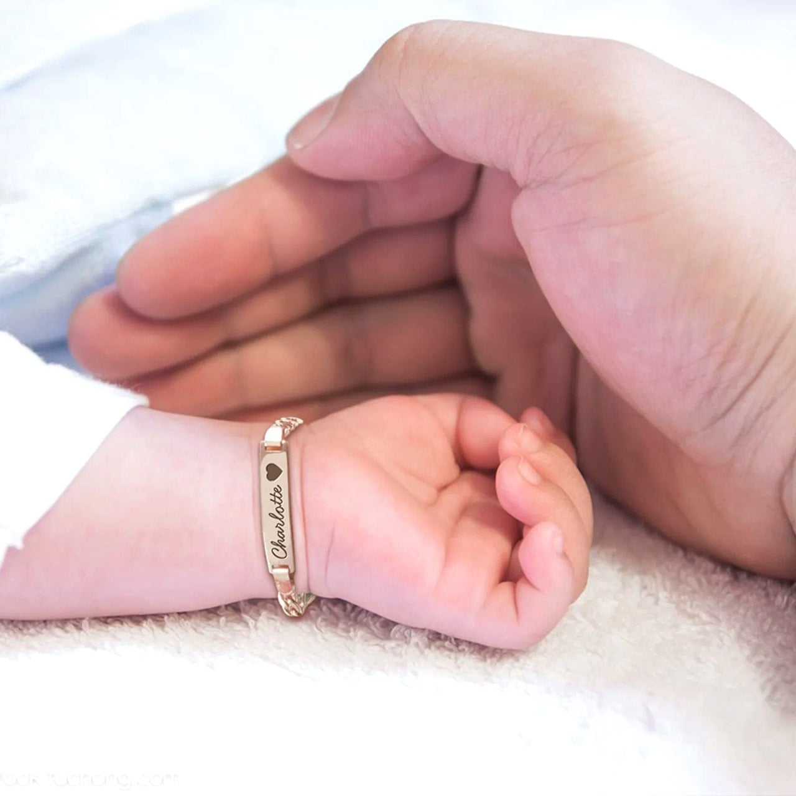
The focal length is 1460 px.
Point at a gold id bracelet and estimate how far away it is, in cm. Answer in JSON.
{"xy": [278, 514], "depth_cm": 28.3}
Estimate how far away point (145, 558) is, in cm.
28.2
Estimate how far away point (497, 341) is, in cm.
34.6
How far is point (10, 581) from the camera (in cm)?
27.7
